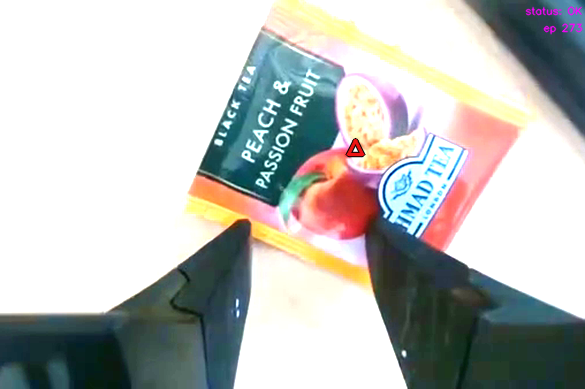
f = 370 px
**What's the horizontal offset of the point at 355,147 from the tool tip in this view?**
10 mm to the right

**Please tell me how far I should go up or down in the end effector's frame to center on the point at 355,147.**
31 mm up

